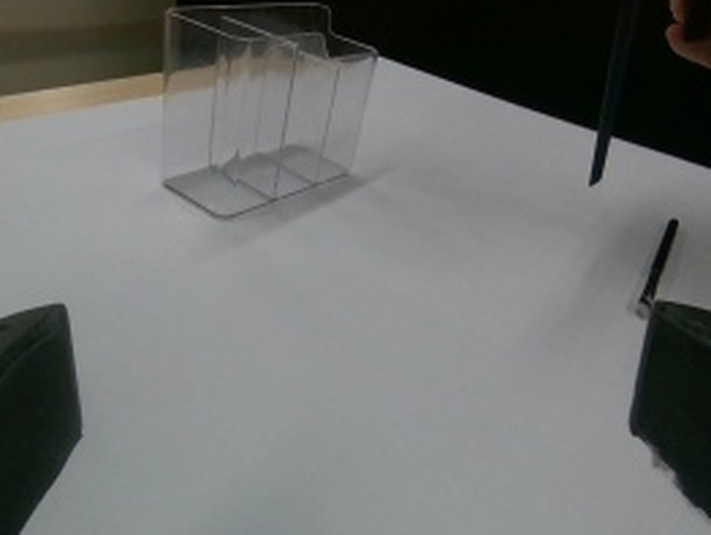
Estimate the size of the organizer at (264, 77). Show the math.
Real size ~ 12.2 cm
Edge pixels: (270, 6), (270, 202)
Apparent size = 202 - 6 = 196 px
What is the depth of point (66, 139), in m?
0.40
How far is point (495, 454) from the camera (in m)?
0.23
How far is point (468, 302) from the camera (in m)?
0.31
